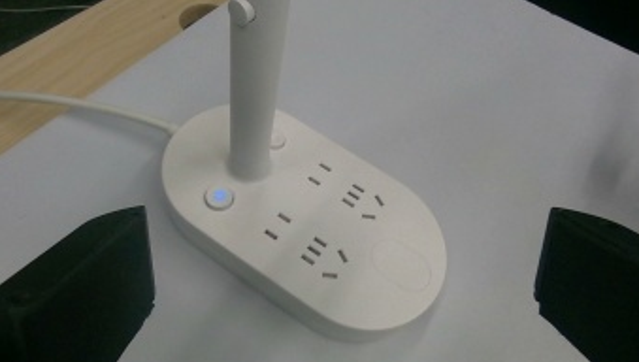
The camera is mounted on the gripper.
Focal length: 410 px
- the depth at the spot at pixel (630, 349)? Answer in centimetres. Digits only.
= 7.0
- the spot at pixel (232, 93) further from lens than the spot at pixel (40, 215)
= No.
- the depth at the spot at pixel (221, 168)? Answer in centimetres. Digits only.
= 23.8
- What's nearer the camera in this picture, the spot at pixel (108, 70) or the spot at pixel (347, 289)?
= spot at pixel (347, 289)
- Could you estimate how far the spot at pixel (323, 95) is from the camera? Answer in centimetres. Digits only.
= 32.6
